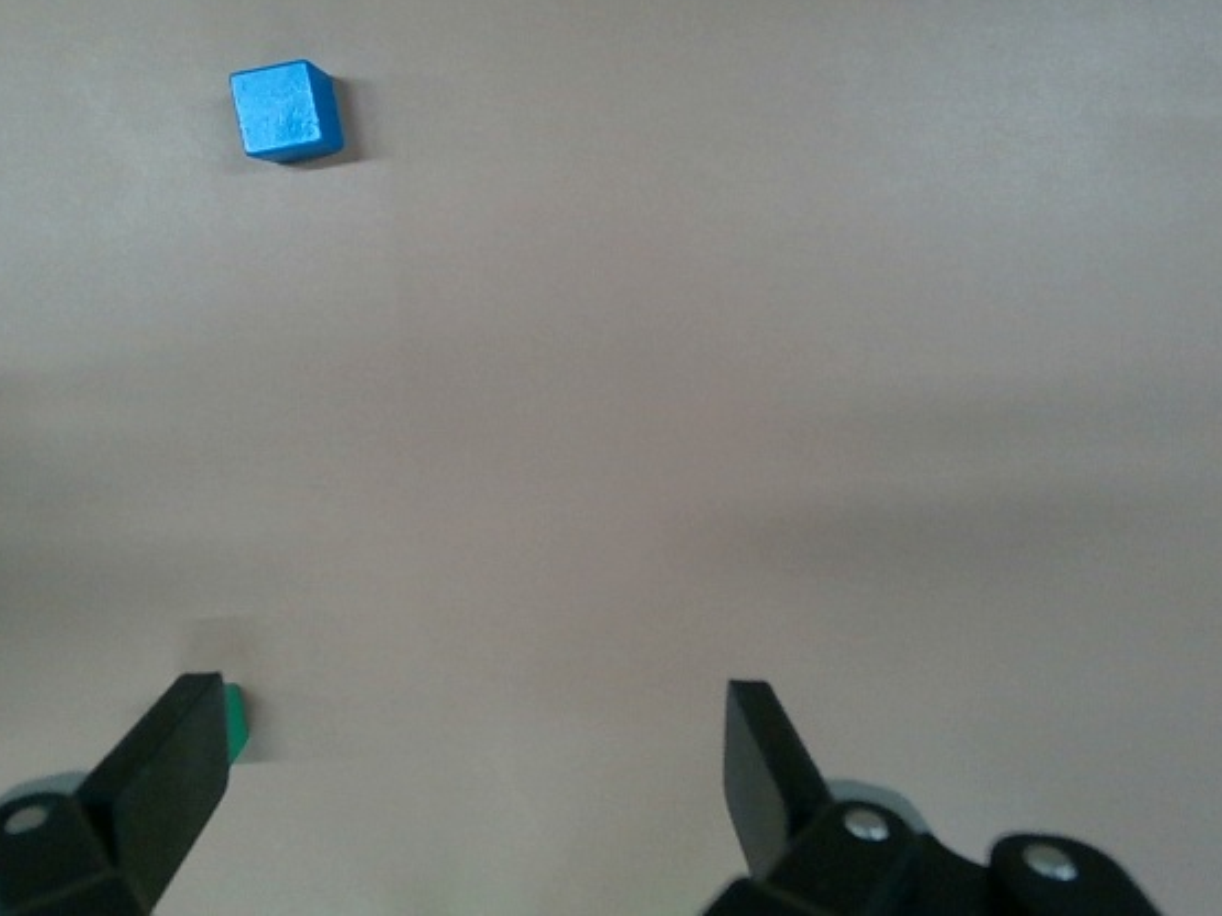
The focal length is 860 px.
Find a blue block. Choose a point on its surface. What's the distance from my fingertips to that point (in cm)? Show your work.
Where the fingertips would meet: pixel (484, 701), depth ≈ 16.4 cm
Blue block: pixel (287, 111), depth ≈ 50.5 cm
Ahead = object depth - fingertip depth = 50.5 - 16.4 = 34.1 cm
Right of the fingertips ≈ -14.0 cm
Down from the fingertips ≈ -22.6 cm
Total distance = √(ahead² + right² + down²) = √(34.1² + (-14.0)² + (-22.6)²) = 43.2 cm
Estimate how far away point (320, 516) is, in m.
0.60
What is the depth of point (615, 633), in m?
0.61
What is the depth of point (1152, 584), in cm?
59.1
